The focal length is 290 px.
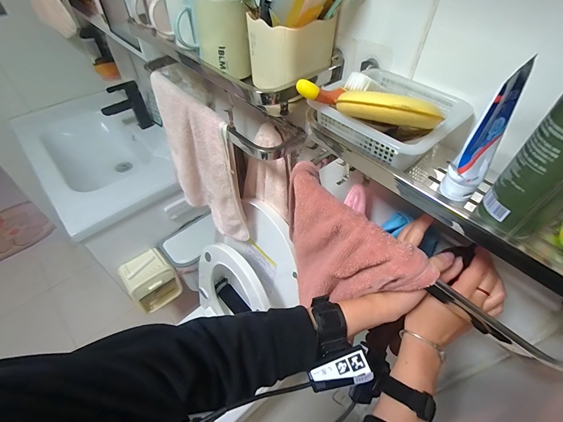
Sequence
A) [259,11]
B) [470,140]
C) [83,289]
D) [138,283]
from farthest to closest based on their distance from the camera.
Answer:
[83,289] → [138,283] → [259,11] → [470,140]

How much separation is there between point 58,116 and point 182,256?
64.6cm

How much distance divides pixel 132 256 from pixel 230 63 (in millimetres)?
761

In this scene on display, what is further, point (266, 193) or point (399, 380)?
point (266, 193)

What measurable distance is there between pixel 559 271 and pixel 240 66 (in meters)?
0.478

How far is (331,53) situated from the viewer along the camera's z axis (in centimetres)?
42.8

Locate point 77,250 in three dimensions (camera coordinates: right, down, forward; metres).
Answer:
(-0.964, 0.188, 1.365)

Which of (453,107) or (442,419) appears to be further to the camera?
(442,419)

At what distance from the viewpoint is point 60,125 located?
99.1 cm

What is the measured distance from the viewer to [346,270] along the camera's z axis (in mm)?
376

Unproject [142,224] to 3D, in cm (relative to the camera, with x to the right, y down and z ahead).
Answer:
(-43.9, 4.1, 91.0)

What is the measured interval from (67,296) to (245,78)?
1476mm

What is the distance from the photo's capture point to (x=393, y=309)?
34.6cm

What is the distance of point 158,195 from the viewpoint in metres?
0.901

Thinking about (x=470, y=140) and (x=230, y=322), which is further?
(x=230, y=322)

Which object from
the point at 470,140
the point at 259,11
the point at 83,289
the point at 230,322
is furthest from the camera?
the point at 83,289

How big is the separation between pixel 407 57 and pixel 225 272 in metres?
0.862

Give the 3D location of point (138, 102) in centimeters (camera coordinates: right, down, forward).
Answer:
(-51.8, -39.5, 105.1)

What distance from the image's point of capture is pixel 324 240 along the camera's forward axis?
403 mm

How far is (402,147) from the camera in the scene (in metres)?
0.277

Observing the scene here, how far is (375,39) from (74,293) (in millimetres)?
1652

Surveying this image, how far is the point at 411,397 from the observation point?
32.7 cm

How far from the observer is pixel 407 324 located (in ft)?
1.213
